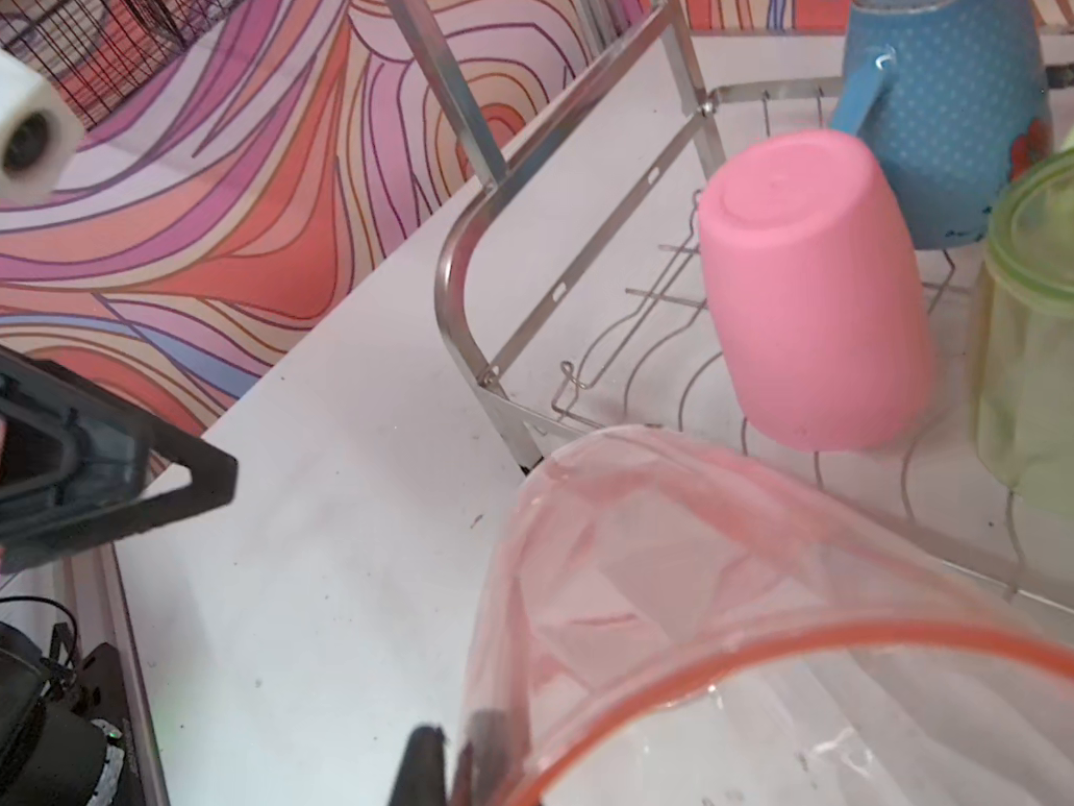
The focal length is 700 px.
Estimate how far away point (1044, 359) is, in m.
0.202
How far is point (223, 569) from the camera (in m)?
0.519
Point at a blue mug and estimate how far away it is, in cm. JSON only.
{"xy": [947, 84], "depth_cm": 27.9}
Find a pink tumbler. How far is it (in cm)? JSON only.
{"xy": [808, 258], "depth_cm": 23.5}
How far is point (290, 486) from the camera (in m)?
0.547
